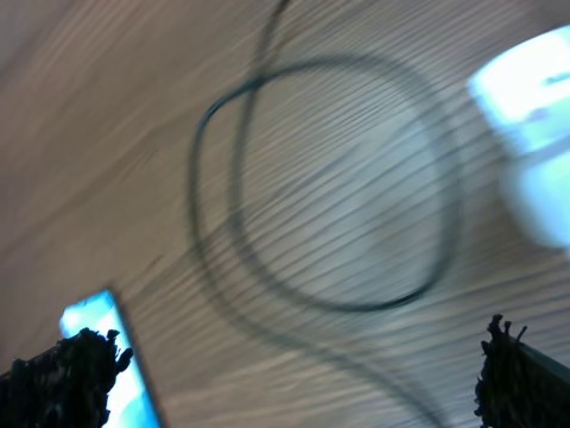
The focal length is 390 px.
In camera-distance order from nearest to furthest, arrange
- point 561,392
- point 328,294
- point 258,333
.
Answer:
point 561,392 → point 328,294 → point 258,333

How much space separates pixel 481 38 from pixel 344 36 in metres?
0.090

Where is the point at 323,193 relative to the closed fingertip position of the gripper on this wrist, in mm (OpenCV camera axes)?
(25, -50, 192)

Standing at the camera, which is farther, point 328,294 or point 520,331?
point 328,294

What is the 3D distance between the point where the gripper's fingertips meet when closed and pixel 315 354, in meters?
0.218

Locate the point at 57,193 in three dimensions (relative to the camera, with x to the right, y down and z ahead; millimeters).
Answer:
(-230, -21, 398)

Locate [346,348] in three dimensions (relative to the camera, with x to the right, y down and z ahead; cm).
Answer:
(4.6, 10.1, 28.9)

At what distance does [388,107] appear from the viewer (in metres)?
0.264

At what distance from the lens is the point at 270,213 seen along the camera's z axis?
305 mm

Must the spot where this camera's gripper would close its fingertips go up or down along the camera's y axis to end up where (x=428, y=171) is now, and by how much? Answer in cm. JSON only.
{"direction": "up", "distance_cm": 6.3}

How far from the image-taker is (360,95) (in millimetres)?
271

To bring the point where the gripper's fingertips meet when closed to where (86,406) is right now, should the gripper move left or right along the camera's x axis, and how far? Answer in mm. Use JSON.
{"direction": "left", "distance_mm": 47}

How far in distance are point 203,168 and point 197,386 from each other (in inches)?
7.61

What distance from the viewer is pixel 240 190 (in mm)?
314

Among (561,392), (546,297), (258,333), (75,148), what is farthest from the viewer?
(75,148)

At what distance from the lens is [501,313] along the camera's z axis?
0.245 meters

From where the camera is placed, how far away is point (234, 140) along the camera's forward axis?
313mm

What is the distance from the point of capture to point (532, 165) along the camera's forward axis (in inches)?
7.32

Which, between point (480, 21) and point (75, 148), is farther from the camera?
point (75, 148)

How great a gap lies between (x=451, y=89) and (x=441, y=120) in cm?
2.1

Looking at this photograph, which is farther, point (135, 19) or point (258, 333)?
point (135, 19)

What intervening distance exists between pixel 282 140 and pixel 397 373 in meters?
0.192

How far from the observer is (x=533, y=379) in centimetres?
7.4

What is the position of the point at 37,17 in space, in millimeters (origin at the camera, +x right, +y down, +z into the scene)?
(-239, -190, 379)

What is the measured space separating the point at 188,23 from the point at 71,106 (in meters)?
0.150

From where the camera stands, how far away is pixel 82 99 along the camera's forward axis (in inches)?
14.77

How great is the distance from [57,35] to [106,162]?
137 mm
